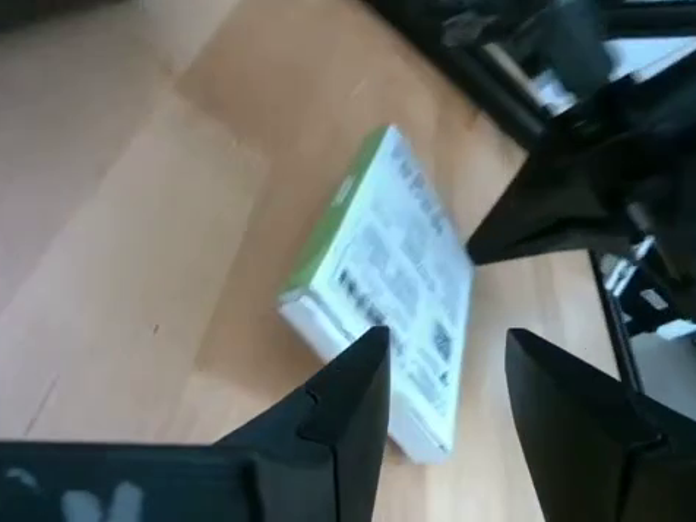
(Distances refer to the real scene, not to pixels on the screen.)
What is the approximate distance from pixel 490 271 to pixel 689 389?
3129 millimetres

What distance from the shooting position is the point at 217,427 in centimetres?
13.8

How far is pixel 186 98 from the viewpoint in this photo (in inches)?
7.61

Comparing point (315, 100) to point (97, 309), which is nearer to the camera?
point (97, 309)

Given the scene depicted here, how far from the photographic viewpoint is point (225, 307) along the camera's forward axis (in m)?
0.159

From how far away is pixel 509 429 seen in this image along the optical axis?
0.218 m

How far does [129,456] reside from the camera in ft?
0.122

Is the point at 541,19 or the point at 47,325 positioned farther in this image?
the point at 541,19

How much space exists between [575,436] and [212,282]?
123mm

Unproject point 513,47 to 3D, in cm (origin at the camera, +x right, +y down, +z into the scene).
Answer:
(5.5, -7.1, 15.4)

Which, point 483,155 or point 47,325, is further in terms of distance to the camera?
point 483,155

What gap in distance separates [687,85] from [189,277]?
0.191 meters

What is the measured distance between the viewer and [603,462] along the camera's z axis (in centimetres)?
5.9

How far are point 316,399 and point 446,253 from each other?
16.2 cm

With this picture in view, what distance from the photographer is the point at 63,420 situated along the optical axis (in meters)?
0.118

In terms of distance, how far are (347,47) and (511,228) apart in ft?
0.533

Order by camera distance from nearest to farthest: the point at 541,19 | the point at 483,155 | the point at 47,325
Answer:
the point at 47,325 → the point at 541,19 → the point at 483,155

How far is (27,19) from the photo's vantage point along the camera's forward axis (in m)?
0.152

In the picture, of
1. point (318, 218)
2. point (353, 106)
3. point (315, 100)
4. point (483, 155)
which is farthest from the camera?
point (483, 155)

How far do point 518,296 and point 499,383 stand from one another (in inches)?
2.94

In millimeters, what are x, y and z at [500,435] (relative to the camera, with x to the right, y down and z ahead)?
(71, 81, 212)

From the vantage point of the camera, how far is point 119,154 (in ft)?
0.534

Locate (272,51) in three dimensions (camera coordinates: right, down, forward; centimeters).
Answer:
(-3.8, -10.7, 24.6)
